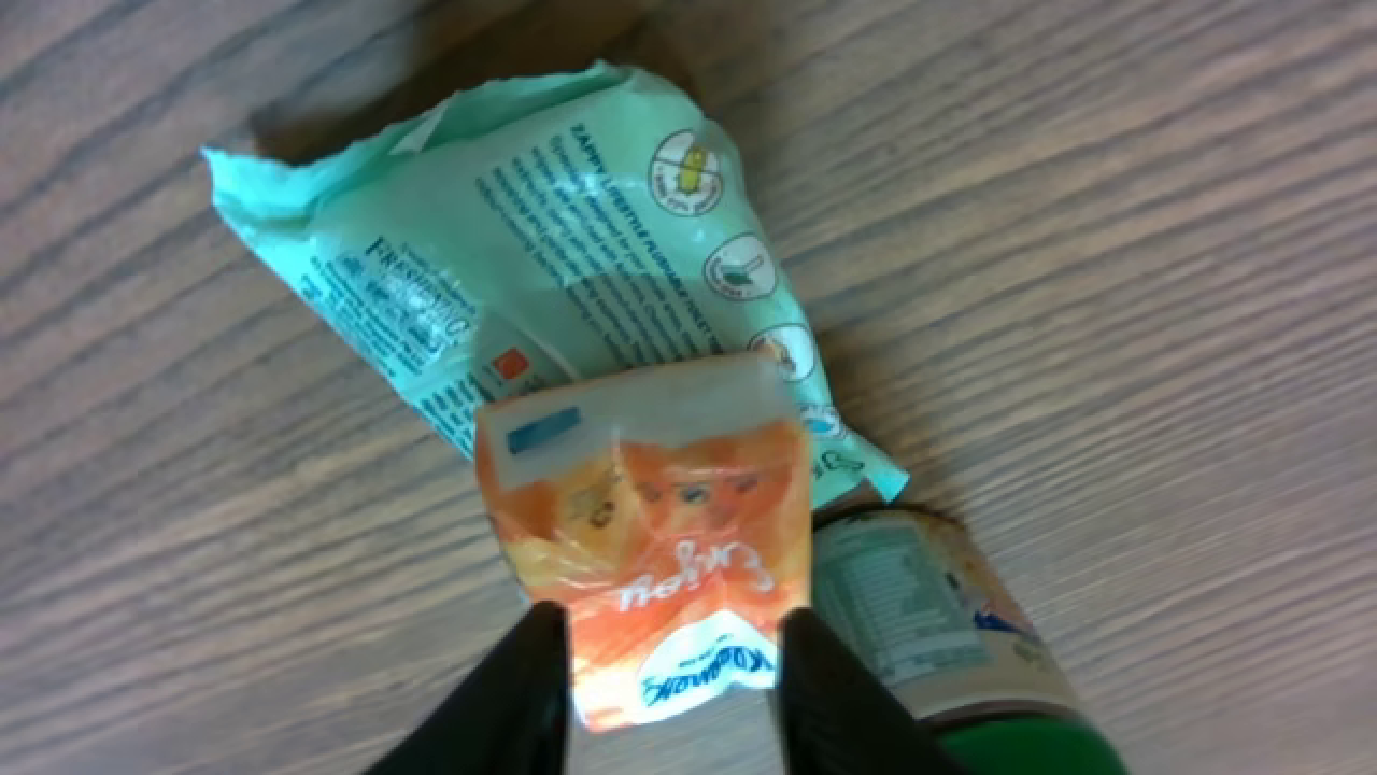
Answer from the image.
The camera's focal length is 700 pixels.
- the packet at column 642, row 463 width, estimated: 4.9 cm
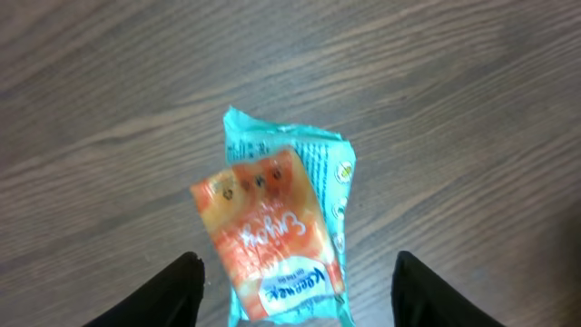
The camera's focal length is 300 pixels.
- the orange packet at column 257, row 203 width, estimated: 5.1 cm
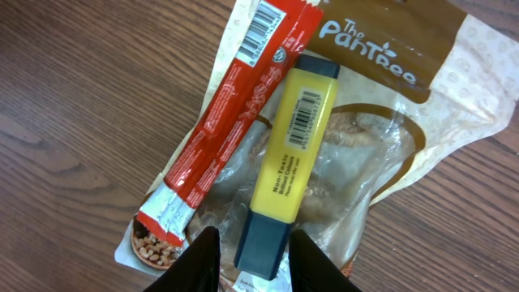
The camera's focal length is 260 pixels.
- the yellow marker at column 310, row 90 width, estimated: 2.3 cm
